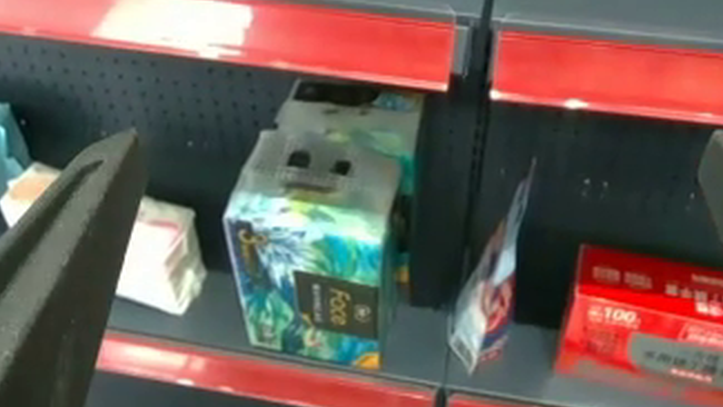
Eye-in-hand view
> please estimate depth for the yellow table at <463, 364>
No yellow table in this image
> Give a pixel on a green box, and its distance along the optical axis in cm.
<319, 250>, 59.9 cm
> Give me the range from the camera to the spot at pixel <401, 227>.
67.3 cm
